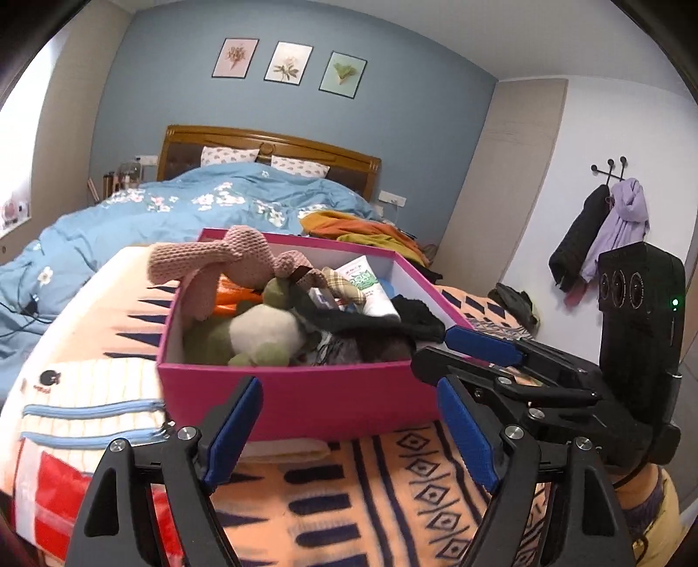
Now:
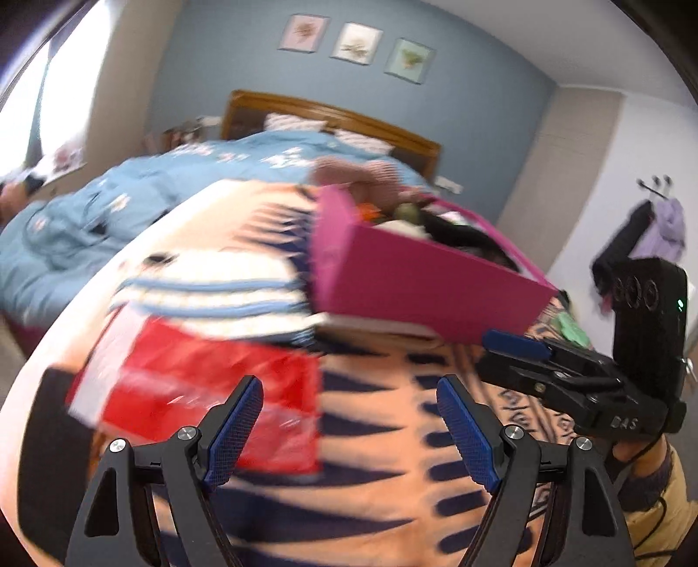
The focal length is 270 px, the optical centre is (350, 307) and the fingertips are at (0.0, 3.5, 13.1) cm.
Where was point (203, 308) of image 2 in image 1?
[82, 438]
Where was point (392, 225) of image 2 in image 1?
[247, 320]
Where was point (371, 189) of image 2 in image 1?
[230, 267]
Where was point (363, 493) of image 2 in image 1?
out of view
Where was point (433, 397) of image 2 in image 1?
[315, 525]
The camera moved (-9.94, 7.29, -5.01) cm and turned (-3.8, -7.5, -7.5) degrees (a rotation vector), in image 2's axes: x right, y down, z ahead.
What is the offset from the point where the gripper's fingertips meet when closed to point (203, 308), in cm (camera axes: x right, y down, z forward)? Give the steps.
Match in image 1: (82, 438)
Lens distortion: too large to triangulate
Depth ≈ 20.5 cm
Right of the camera ≈ -12.5 cm
Down from the camera ≈ 0.1 cm
From the fingertips = (right, down, depth) - fingertips = (-12.5, 0.1, 20.5) - (0.0, 3.5, 13.1) = (-12.5, -3.4, 7.4) cm
Would closing now pinch that exact spot? no
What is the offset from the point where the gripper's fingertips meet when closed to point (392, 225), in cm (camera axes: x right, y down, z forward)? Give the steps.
Match in image 1: (247, 320)
Lens distortion: small
Without the rotation = (247, 320) rotated by (3.8, 7.5, 7.5) degrees = (286, 291)
Shift in x = 286 - 392 = -106 px
Pixels from centre = 286 - 350 = -64 px
Depth = (focal length · move right - pixels from centre · move ahead) / shift = (270 · (-9.94) - (-64) · (-5.01)) / (-106) = (-2683.8 - 320.64) / (-106) = -3004.44 / (-106) = 28.3 cm
Right of the camera ≈ 4.6 cm
Down from the camera ≈ -9.0 cm
From the fingertips = (right, down, depth) - fingertips = (4.6, -9.0, 28.3) - (0.0, 3.5, 13.1) = (4.6, -12.5, 15.2) cm
Would closing now pinch that exact spot? no
